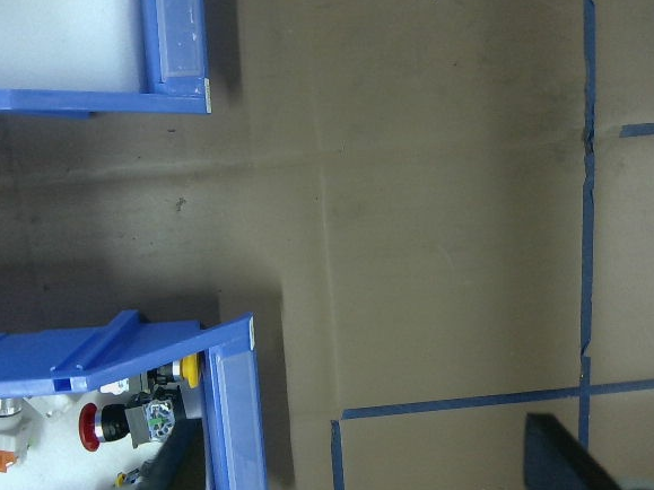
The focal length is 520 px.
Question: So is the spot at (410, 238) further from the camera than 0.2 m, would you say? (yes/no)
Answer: Yes

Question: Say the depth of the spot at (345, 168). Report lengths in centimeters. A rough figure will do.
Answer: The depth is 44 cm.

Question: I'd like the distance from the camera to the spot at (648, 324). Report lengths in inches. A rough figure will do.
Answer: Maybe 19 in.

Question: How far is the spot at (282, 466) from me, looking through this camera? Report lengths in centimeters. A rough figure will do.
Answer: It's 50 cm away.

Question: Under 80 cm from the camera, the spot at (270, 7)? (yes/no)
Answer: Yes

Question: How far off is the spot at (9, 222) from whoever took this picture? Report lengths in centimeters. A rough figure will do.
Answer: Close to 44 cm.

